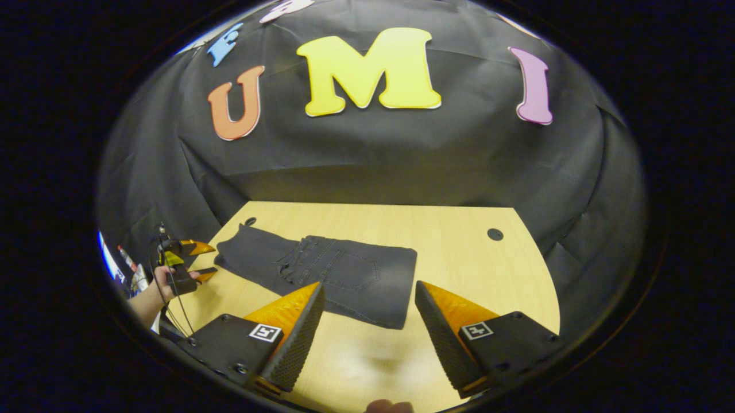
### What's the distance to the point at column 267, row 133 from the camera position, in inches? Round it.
19

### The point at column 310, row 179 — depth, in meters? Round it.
0.58

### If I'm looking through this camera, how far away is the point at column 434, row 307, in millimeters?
101

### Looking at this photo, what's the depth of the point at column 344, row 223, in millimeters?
582

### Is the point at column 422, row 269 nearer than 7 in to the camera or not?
No

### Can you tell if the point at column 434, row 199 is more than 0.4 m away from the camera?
Yes

